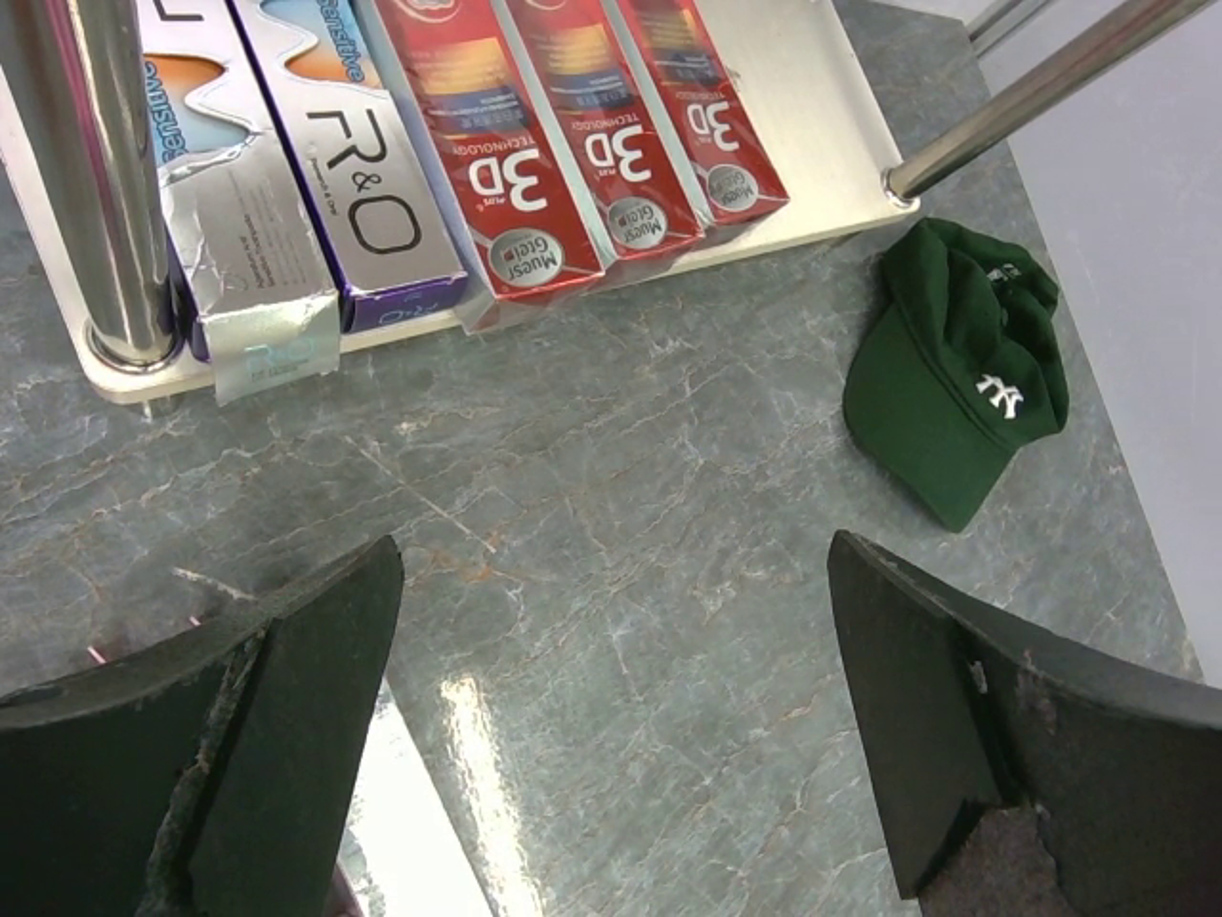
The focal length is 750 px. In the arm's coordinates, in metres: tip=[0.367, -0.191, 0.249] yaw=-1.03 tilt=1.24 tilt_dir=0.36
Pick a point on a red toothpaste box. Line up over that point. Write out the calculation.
Red toothpaste box: pixel (566, 37)
Where the gripper would land: (388, 644)
Error right in the picture ≈ 0.035 m
Error up in the picture ≈ 0.272 m
Picture right, in the arm's axes = (cos(yaw), sin(yaw)) = (cos(-1.03), sin(-1.03)) = (0.515, -0.857)
Picture up, in the arm's axes = (-sin(yaw), cos(yaw)) = (0.857, 0.515)
Move = error right * picture right + error up * picture up = 0.035 * (0.515, -0.857) + 0.272 * (0.857, 0.515) = (0.251, 0.110) m
Target = tip + move = (0.367, -0.191) + (0.251, 0.110) = (0.618, -0.081) m
Length of the move = sqrt(0.251^2 + 0.110^2) = 0.274 m
Lined up before the move (within 0.02 m)? 0.274 >= 0.02, so no
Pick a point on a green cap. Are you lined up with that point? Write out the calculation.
Green cap: pixel (957, 377)
Where the gripper would land: (388, 644)
Error right in the picture ≈ 0.357 m
Error up in the picture ≈ 0.186 m
Picture right, in the arm's axes = (cos(yaw), sin(yaw)) = (cos(-1.03), sin(-1.03)) = (0.515, -0.857)
Picture up, in the arm's axes = (-sin(yaw), cos(yaw)) = (0.857, 0.515)
Move = error right * picture right + error up * picture up = 0.357 * (0.515, -0.857) + 0.186 * (0.857, 0.515) = (0.343, -0.210) m
Target = tip + move = (0.367, -0.191) + (0.343, -0.210) = (0.710, -0.401) m
Length of the move = sqrt(0.343^2 + (-0.210)^2) = 0.402 m
Lined up (within 0.02 m)? 0.402 >= 0.02, so no
